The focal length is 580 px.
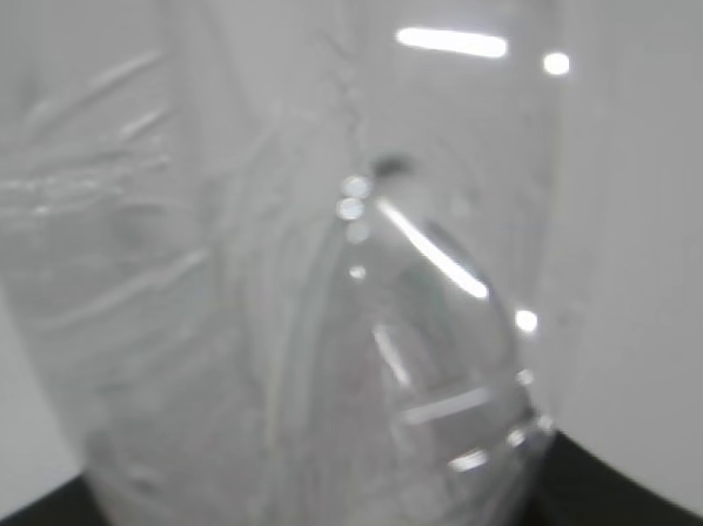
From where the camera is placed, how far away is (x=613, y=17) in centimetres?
35.6

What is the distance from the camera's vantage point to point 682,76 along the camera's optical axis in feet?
1.13

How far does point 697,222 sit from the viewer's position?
0.33 m

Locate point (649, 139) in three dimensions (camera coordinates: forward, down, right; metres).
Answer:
(0.339, -0.073, 0.174)

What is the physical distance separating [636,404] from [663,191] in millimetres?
121

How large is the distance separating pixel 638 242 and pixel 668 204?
0.03 metres

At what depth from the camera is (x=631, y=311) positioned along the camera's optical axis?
327 mm

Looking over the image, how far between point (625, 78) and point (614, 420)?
200 mm

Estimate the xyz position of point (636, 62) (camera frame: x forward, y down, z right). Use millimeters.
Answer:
(347, -120, 171)

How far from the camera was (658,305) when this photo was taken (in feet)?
1.07

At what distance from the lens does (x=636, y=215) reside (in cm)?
33.4

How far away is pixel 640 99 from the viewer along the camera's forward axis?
34.4 centimetres

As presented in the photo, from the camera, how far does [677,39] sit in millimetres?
348

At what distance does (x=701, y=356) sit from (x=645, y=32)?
0.19 metres

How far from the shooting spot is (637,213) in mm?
334

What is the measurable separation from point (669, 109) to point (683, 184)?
46 millimetres

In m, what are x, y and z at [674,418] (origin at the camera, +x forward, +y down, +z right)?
(0.316, 0.083, 0.173)

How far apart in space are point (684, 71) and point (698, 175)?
65 millimetres
